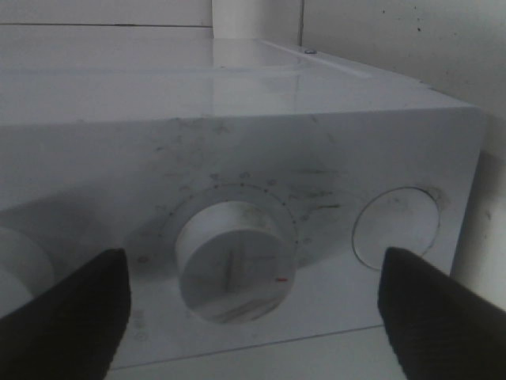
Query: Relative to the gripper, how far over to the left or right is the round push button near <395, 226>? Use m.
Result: For the round push button near <395, 226>: 0.053 meters right.
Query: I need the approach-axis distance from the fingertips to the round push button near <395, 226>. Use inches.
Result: Something like 1.1 inches.
